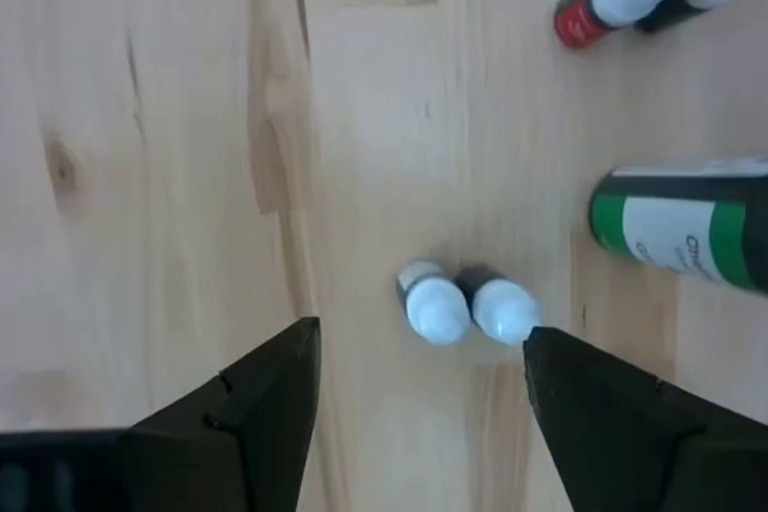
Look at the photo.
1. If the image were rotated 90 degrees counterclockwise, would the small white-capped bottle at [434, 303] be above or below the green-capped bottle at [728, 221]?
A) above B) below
B) below
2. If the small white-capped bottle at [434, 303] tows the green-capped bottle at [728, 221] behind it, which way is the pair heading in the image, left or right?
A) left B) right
A) left
